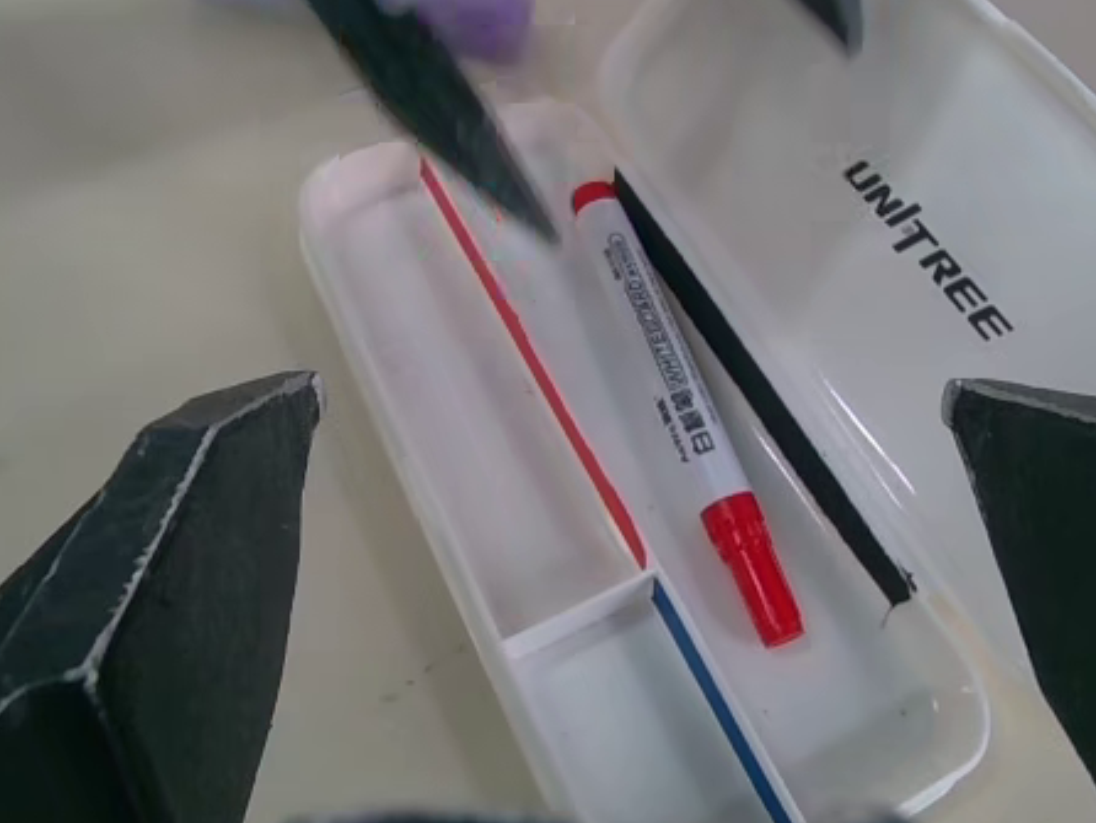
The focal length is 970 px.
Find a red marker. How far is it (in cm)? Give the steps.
Location: (686, 416)
Edges: (582, 185), (787, 640)
Span in the image = √((787 − 582)² + (640 − 185)²) = 499 px
True span ≈ 12.9 cm
Distance = focal length × true span / span in the image = 970 × 12.9 / 499 = 25.1 cm
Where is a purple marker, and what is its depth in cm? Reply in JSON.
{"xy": [480, 18], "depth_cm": 30.0}
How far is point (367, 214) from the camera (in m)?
0.265
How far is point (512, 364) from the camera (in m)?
0.243
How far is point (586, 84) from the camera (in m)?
0.301
